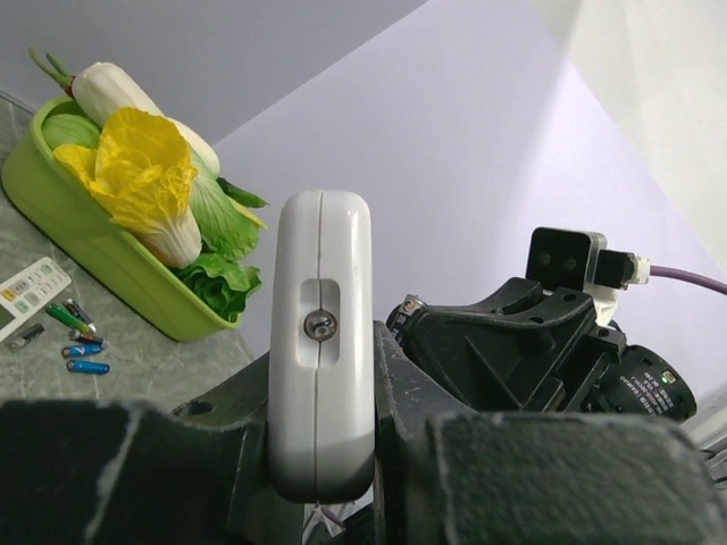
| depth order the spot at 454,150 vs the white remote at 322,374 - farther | The spot at 454,150 |
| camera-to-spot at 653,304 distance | 87.7 centimeters |
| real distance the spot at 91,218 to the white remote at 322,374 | 50.6 centimeters |
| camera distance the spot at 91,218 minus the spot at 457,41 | -45.7 centimeters |
